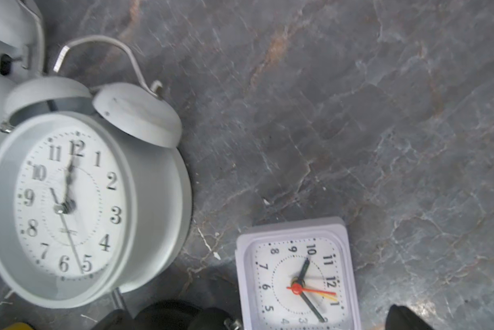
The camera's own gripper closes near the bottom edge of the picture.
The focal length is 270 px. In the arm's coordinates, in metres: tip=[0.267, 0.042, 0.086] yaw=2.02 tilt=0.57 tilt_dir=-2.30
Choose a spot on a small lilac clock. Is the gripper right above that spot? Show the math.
Small lilac clock: at (297, 286)
Where the gripper would land: (285, 272)
Error right in the picture ≈ 0.008 m
Error up in the picture ≈ -0.005 m
Picture right, in the arm's axes = (cos(yaw), sin(yaw)) = (cos(2.02), sin(2.02)) = (-0.434, 0.901)
Picture up, in the arm's axes = (-sin(yaw), cos(yaw)) = (-0.901, -0.434)
Move = error right · picture right + error up · picture up = 0.008 · (-0.434, 0.901) + (-0.005) · (-0.901, -0.434) = (0.001, 0.009) m
New position = tip + move = (0.267, 0.042) + (0.001, 0.009) = (0.268, 0.051) m
Distance to move = √(0.001² + 0.009²) = 0.009 m
Lined up (within 0.02 m)? 0.009 < 0.02, so yes
